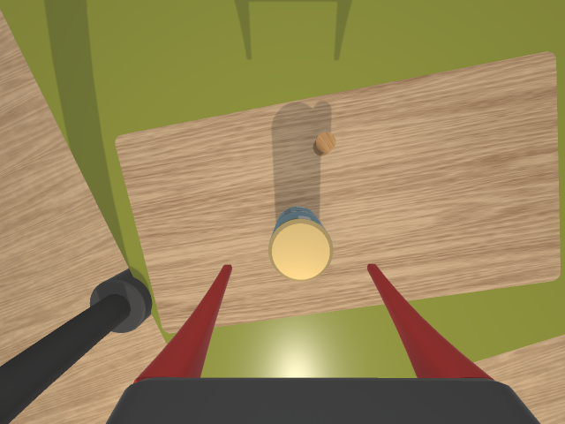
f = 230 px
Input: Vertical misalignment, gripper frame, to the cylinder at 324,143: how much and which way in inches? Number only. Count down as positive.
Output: -2.7
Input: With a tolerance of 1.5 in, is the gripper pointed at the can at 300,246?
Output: yes
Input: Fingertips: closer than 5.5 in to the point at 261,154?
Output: no
